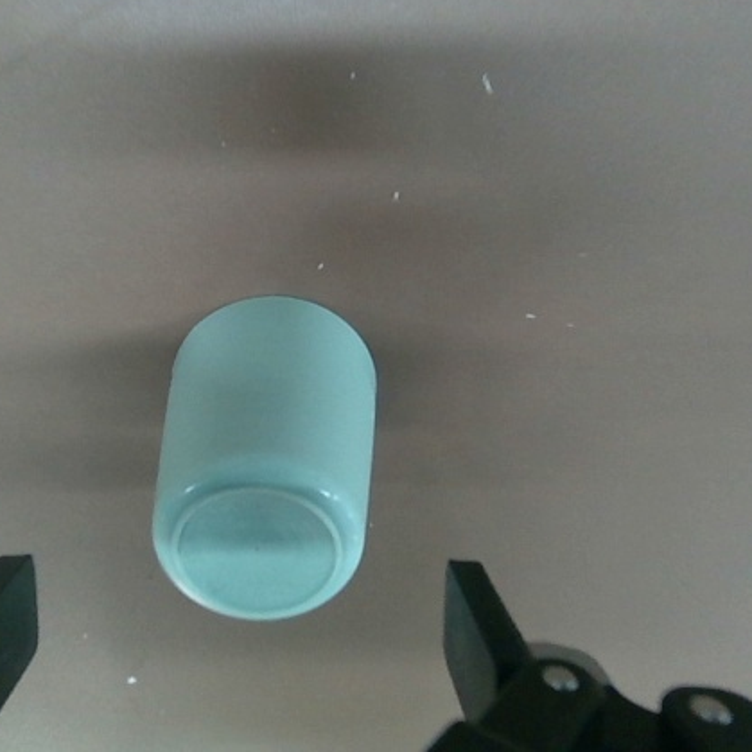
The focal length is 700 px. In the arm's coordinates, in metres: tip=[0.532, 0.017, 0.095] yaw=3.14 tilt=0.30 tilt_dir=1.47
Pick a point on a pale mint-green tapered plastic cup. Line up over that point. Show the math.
Pale mint-green tapered plastic cup: pixel (266, 442)
Spot straight below the gripper: (252, 536)
Offset right in the image ≈ 0.004 m
Offset up in the image ≈ 0.020 m
Image right, in the arm's axes = (cos(yaw), sin(yaw)) = (cos(3.14), sin(3.14)) = (-1.000, 0.002)
Image up, in the arm's axes = (-sin(yaw), cos(yaw)) = (-0.002, -1.000)
Move = offset right × image right + offset up × image up = 0.004 × (-1.000, 0.002) + 0.020 × (-0.002, -1.000) = (-0.004, -0.020) m
Target = tip + move = (0.532, 0.017) + (-0.004, -0.020) = (0.528, -0.003) m
Length of the move = √((-0.004)² + (-0.020)²) = 0.02040 m
Lined up before moving (within 0.02 m)? 0.02040 ≥ 0.02, so no
